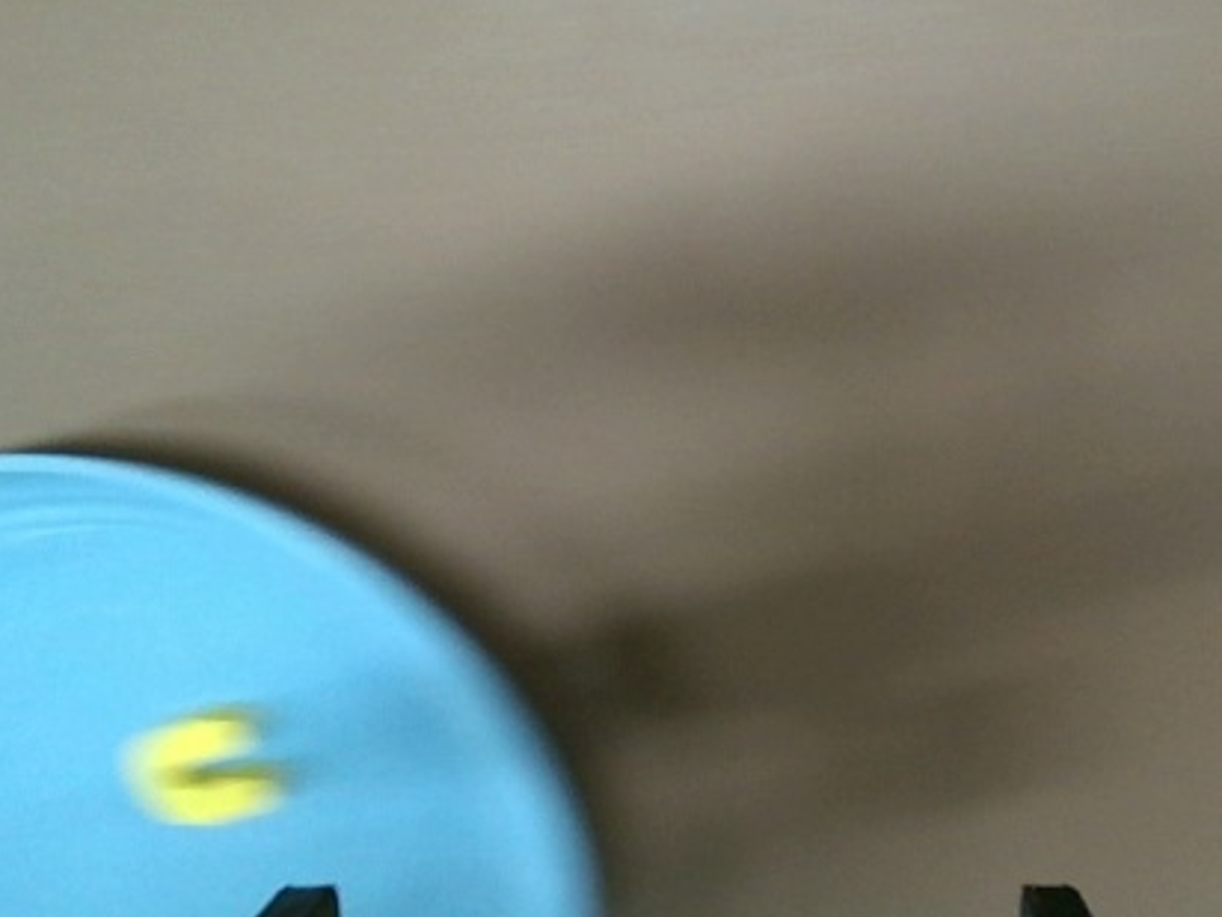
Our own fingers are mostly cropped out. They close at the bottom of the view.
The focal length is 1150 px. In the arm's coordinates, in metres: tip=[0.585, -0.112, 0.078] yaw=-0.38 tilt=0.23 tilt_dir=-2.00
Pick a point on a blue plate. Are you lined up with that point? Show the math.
Blue plate: at (111, 701)
Going straight down, the gripper lands at: (710, 648)
Error right in the image ≈ -0.126 m
Error up in the image ≈ -0.007 m
Image right, in the arm's axes = (cos(yaw), sin(yaw)) = (cos(-0.38), sin(-0.38)) = (0.929, -0.371)
Image up, in the arm's axes = (-sin(yaw), cos(yaw)) = (0.371, 0.929)
Move = error right × image right + error up × image up = -0.126 × (0.929, -0.371) + (-0.007) × (0.371, 0.929) = (-0.120, 0.040) m
New position = tip + move = (0.585, -0.112) + (-0.120, 0.040) = (0.465, -0.072) m
Length of the move = √((-0.120)² + 0.040²) = 0.126 m
Lined up (within 0.02 m)? 0.126 ≥ 0.02, so no
